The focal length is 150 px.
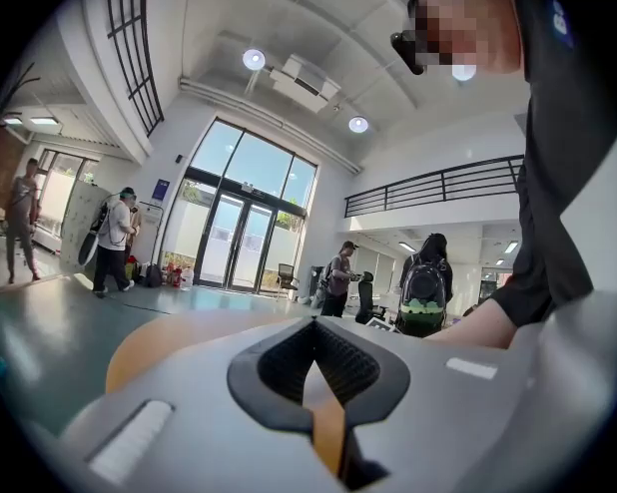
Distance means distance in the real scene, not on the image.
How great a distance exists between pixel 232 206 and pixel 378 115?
489.7cm

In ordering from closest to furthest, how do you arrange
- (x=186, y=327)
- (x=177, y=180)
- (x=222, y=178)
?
(x=186, y=327), (x=177, y=180), (x=222, y=178)

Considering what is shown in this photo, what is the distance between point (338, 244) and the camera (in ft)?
15.393

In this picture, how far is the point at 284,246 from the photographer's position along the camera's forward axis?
13.376 ft

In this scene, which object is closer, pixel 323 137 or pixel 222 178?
pixel 222 178

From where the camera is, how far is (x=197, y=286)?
2.866 meters

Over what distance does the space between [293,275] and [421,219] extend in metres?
3.376

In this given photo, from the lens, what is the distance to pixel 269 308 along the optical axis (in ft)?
9.289

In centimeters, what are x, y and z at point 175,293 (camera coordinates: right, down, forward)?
(-238.2, 85.9, 212.2)

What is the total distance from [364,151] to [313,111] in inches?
87.75

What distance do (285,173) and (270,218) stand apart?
1414 mm

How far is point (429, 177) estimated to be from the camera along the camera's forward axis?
8.548 ft

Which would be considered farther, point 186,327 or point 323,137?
point 323,137

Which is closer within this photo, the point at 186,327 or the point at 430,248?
the point at 186,327

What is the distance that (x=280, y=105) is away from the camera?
10.678 ft

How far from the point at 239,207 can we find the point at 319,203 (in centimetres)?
226.2

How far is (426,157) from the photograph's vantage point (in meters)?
2.683

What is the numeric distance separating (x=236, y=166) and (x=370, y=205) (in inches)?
149.68

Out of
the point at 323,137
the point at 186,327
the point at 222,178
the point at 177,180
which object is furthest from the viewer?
the point at 323,137

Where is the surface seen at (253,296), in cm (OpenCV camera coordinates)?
(-133.1, 121.4, 340.3)

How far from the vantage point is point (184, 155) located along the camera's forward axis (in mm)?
2434

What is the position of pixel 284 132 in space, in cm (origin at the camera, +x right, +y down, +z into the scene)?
(-70.0, -319.7, 356.0)

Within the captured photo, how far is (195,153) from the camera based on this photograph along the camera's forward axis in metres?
2.734
